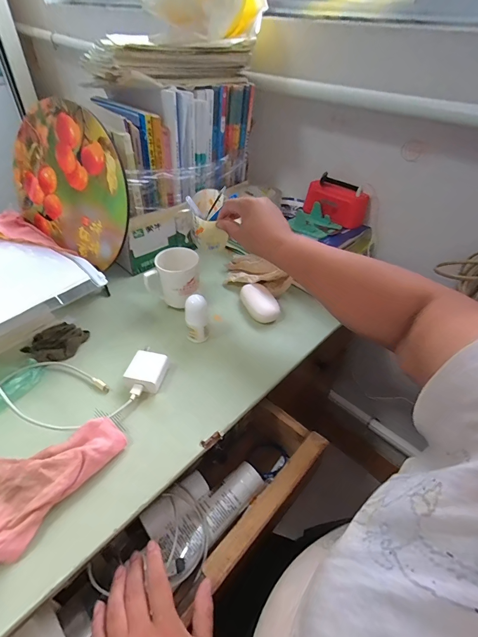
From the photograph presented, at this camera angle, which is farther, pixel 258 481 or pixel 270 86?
pixel 270 86

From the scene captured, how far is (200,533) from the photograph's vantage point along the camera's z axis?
0.45m

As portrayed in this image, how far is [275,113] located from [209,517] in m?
0.80

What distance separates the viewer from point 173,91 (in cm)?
55.3

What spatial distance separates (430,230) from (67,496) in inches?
33.62

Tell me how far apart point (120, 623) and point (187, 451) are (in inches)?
6.56

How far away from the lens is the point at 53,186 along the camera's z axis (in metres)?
0.57

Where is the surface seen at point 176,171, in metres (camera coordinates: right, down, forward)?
(-0.120, -0.285, 0.631)

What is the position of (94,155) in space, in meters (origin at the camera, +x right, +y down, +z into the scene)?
(-0.227, -0.256, 0.511)

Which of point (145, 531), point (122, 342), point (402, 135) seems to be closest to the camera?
point (145, 531)

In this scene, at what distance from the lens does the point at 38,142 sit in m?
0.56

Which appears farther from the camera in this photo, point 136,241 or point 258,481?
point 136,241

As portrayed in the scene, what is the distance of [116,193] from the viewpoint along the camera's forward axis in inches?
20.10

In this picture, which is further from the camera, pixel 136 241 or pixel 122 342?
pixel 136 241

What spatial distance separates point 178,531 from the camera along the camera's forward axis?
1.494 ft

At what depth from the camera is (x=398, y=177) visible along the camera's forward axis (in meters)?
0.69

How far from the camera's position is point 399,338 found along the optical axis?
1.306ft

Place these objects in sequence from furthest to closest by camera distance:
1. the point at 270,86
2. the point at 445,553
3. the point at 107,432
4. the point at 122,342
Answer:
the point at 270,86
the point at 122,342
the point at 107,432
the point at 445,553

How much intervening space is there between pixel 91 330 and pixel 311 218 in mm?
496

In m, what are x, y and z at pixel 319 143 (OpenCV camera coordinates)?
(0.184, -0.399, 0.742)

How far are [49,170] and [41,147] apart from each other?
38 mm

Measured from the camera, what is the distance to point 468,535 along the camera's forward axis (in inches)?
8.17

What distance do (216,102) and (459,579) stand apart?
2.489 ft
